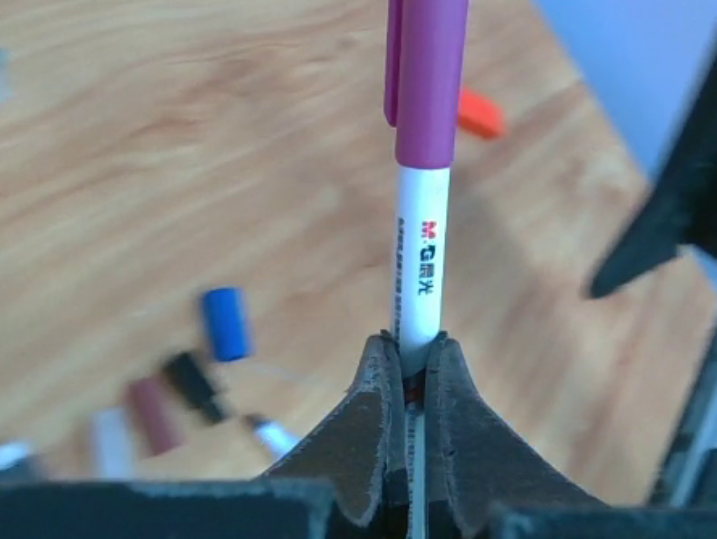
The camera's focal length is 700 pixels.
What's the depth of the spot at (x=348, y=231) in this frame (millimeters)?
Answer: Along the camera's viewing axis, the spot at (x=348, y=231) is 390 millimeters out.
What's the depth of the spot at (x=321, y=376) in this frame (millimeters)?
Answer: Along the camera's viewing axis, the spot at (x=321, y=376) is 346 millimeters out.
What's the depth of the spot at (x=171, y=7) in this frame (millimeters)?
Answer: Along the camera's viewing axis, the spot at (x=171, y=7) is 370 millimeters out.
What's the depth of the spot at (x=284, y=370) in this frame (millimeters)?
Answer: Along the camera's viewing axis, the spot at (x=284, y=370) is 335 millimeters out.
